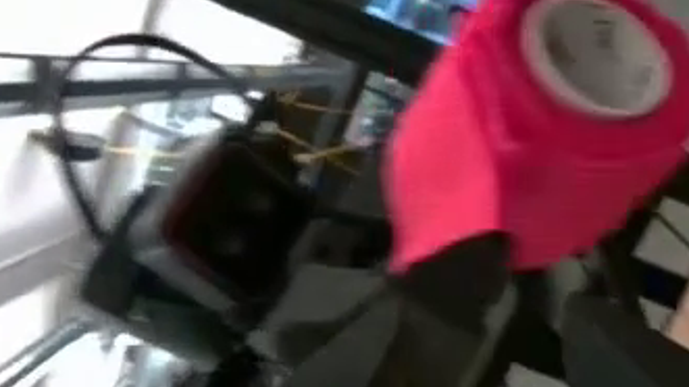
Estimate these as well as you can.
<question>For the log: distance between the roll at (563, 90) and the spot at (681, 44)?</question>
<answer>roughly 33 mm</answer>
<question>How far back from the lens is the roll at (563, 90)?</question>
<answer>roughly 117 mm</answer>
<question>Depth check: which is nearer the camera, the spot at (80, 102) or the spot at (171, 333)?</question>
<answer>the spot at (171, 333)</answer>
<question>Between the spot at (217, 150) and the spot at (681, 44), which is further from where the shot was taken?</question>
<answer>the spot at (217, 150)</answer>
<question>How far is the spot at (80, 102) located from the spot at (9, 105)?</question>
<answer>roughly 451 mm</answer>
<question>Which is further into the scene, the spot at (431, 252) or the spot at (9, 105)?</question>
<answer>the spot at (9, 105)</answer>
